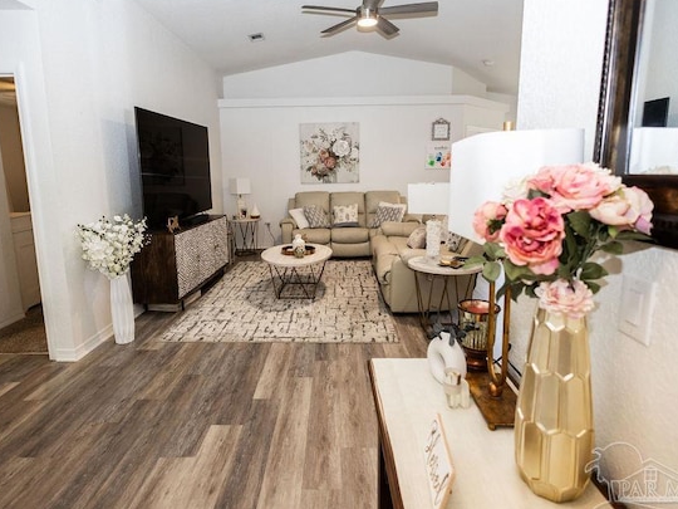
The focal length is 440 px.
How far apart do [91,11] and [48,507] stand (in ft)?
11.6

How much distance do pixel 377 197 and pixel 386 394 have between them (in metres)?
6.11

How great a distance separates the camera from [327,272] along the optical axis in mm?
5843

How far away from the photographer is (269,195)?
754 centimetres

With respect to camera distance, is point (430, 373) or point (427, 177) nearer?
point (430, 373)

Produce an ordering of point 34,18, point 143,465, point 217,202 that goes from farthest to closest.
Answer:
1. point 217,202
2. point 34,18
3. point 143,465

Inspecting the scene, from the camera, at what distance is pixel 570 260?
71 centimetres

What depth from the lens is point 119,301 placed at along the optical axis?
344cm

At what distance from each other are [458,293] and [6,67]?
3785mm

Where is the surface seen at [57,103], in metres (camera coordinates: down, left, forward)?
(-1.05, 1.96, 3.04)

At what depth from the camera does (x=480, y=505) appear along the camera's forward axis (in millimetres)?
798

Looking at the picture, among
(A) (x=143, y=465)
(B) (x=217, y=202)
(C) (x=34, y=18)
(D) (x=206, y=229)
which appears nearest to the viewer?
(A) (x=143, y=465)

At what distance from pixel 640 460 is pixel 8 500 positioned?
229 centimetres

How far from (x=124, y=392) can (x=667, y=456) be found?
9.15 feet

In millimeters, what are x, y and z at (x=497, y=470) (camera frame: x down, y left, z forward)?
(427, -313, 883)

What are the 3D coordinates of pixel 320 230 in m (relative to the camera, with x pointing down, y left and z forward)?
(-0.35, 0.28, 6.60)

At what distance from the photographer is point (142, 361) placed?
319cm

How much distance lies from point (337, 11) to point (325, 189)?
3.95 metres

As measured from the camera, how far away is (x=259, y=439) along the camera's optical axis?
89.0 inches

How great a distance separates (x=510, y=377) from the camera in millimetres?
1279

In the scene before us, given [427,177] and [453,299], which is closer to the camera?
[453,299]

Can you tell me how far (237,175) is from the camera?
7500 millimetres

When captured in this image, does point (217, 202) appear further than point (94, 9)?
Yes
